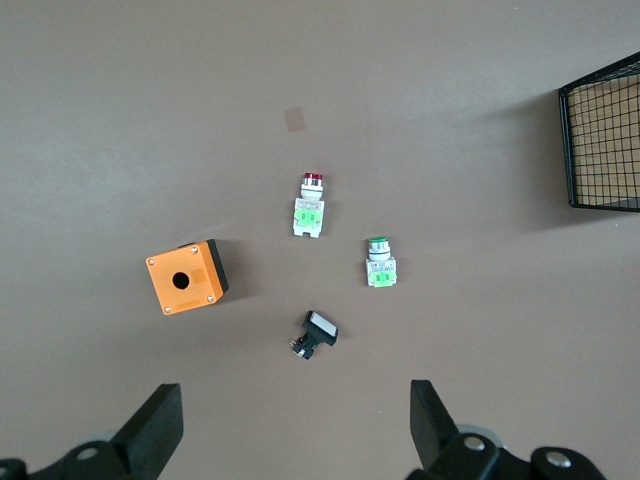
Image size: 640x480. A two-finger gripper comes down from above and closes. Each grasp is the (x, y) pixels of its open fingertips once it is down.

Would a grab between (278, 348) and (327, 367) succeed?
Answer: No

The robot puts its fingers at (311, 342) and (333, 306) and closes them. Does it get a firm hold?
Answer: No

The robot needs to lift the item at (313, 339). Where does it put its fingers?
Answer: [[296, 312], [340, 345]]

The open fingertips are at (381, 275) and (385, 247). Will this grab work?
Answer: No

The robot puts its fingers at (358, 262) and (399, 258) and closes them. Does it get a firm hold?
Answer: Yes

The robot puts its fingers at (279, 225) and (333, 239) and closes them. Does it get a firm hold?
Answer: Yes

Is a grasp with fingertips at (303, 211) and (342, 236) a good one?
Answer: No

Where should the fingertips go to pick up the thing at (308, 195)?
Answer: [[289, 202], [331, 206]]

